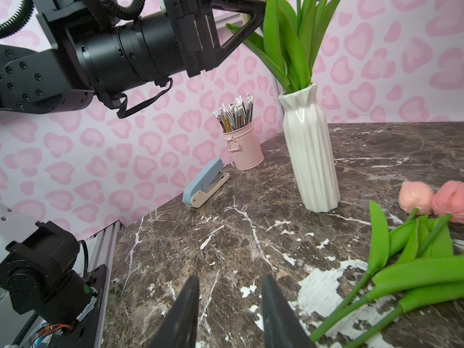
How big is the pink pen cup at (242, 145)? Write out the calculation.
Actual size ~ 11.0 cm
Endpoints: (237, 129), (250, 168)
Apparent size = sqrt((250 - 237)**2 + (168 - 129)**2) = 41 px
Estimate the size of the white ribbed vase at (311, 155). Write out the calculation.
Actual size ~ 17.8 cm
Endpoints: (297, 91), (324, 212)
Apparent size = sqrt((324 - 297)**2 + (212 - 91)**2) = 124 px
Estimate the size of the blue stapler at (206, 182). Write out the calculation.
Actual size ~ 14.2 cm
Endpoints: (185, 204), (223, 166)
Apparent size = sqrt((223 - 185)**2 + (204 - 166)**2) = 54 px
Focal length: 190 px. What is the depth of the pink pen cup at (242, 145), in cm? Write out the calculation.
Depth = focal length * actual size / apparent size = 190 * 11.0 / 41 = 51.0 cm
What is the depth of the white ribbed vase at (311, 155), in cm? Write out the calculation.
Depth = focal length * actual size / apparent size = 190 * 17.8 / 124 = 27.3 cm
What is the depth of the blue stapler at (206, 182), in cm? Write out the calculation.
Depth = focal length * actual size / apparent size = 190 * 14.2 / 54 = 50.0 cm
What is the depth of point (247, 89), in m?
0.73
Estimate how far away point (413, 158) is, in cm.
34.0
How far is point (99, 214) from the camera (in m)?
0.60
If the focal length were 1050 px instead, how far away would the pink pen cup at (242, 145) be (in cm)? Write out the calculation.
Depth = focal length * actual size / apparent size = 1050 * 11.0 / 41 = 281.7 cm
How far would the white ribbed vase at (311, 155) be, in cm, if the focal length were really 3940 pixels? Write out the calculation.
Depth = focal length * actual size / apparent size = 3940 * 17.8 / 124 = 565.6 cm
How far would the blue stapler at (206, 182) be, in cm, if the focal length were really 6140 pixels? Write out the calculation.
Depth = focal length * actual size / apparent size = 6140 * 14.2 / 54 = 1614.6 cm
